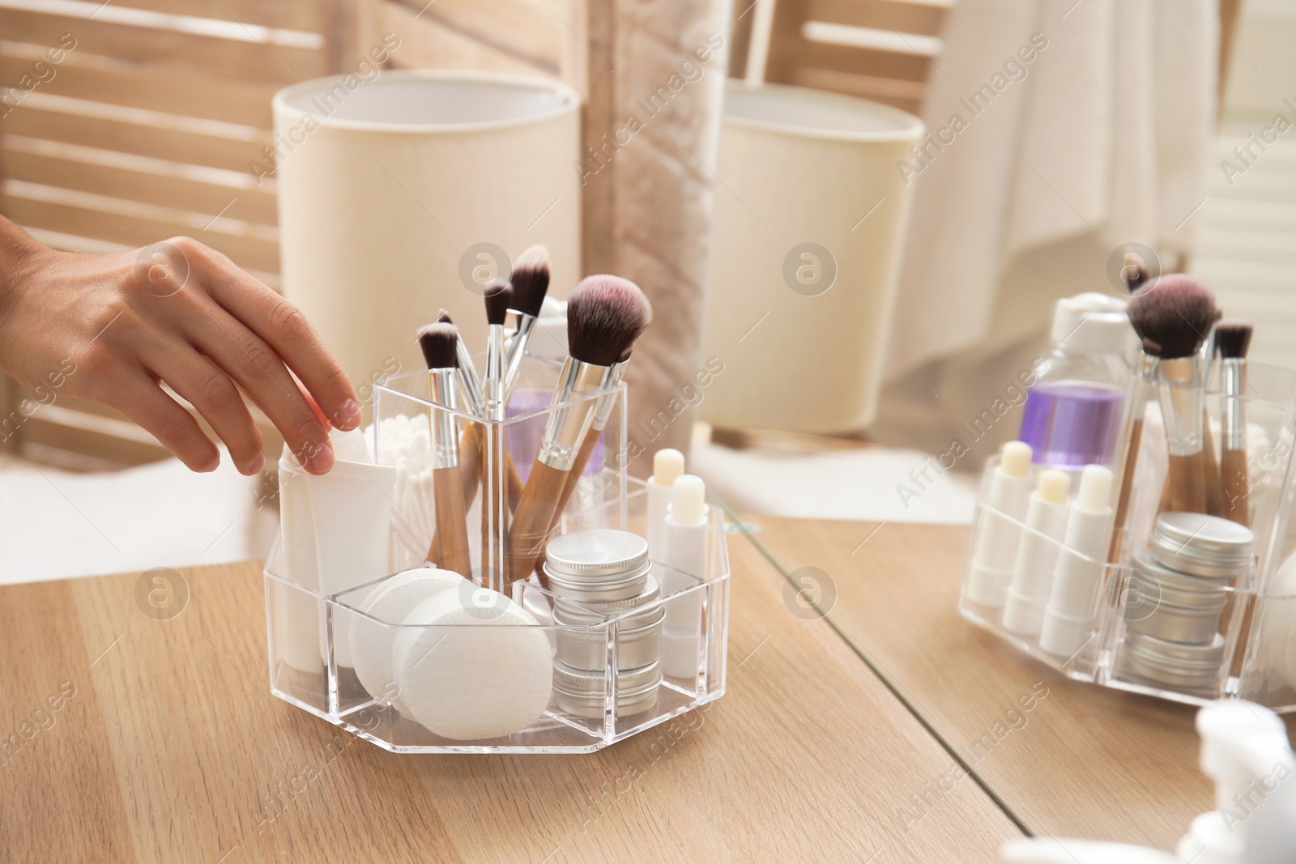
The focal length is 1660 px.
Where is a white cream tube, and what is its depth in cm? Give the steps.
Location: (298, 572)
Edge pixels: (285, 446), (301, 671)
Size in pixels = √((301 - 285)² + (671 - 446)²) = 226 px
Physical size ≈ 8.0 cm
Distance = focal length · physical size / size in pixels = 1660 · 8.0 / 226 = 58.8 cm
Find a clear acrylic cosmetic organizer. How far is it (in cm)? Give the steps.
Location: (412, 548)
Edge pixels: (269, 615), (727, 568)
Size in pixels = √((727 - 269)² + (615 - 568)²) = 460 px
Physical size ≈ 16.5 cm
Distance = focal length · physical size / size in pixels = 1660 · 16.5 / 460 = 59.5 cm
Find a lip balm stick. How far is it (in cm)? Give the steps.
Location: (684, 576)
Edge pixels: (677, 676), (690, 474)
Size in pixels = √((690 - 677)² + (676 - 474)²) = 202 px
Physical size ≈ 7.6 cm
Distance = focal length · physical size / size in pixels = 1660 · 7.6 / 202 = 62.5 cm
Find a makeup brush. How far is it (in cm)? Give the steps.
Location: (494, 434)
Edge pixels: (492, 587), (496, 278)
Size in pixels = √((496 - 492)² + (587 - 278)²) = 309 px
Physical size ≈ 10.9 cm
Distance = focal length · physical size / size in pixels = 1660 · 10.9 / 309 = 58.6 cm
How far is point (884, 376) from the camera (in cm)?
86.4
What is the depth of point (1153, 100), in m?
0.845
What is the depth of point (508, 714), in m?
0.561
